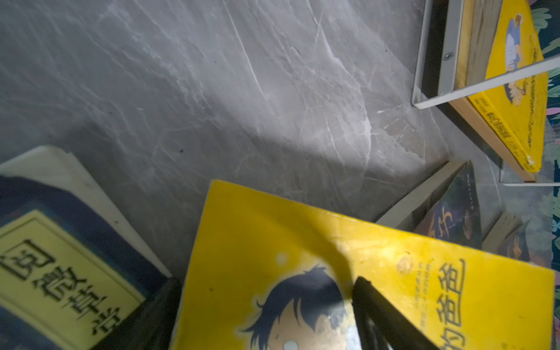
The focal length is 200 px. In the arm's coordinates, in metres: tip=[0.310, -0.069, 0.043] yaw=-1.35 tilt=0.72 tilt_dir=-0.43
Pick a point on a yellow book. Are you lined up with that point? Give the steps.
Yellow book: at (281, 257)
Going straight down, the gripper lands at: (267, 290)
Gap right in the image ≈ 0.000 m
Gap up in the image ≈ 0.017 m
Image right, in the arm's axes = (cos(yaw), sin(yaw)) = (cos(-1.35), sin(-1.35)) = (0.219, -0.976)
Image up, in the arm's axes = (-sin(yaw), cos(yaw)) = (0.976, 0.219)
Move = gap right × image right + gap up × image up = 0.000 × (0.219, -0.976) + 0.017 × (0.976, 0.219) = (0.017, 0.004) m
Goal = tip + move = (0.310, -0.069) + (0.017, 0.004) = (0.327, -0.065) m
Length of the move = √(0.017² + 0.004²) = 0.017 m
Lined up (within 0.02 m)? 0.017 < 0.02, so yes
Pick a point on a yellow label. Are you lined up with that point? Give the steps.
Yellow label: at (63, 290)
Going straight down, the gripper lands at: (267, 290)
Gap right in the image ≈ -0.077 m
Gap up in the image ≈ 0.010 m
Image right, in the arm's axes = (cos(yaw), sin(yaw)) = (cos(-1.35), sin(-1.35)) = (0.219, -0.976)
Image up, in the arm's axes = (-sin(yaw), cos(yaw)) = (0.976, 0.219)
Move = gap right × image right + gap up × image up = -0.077 × (0.219, -0.976) + 0.010 × (0.976, 0.219) = (-0.007, 0.077) m
Goal = tip + move = (0.310, -0.069) + (-0.007, 0.077) = (0.303, 0.008) m
Length of the move = √((-0.007)² + 0.077²) = 0.077 m
Lined up (within 0.02 m)? 0.077 ≥ 0.02, so no
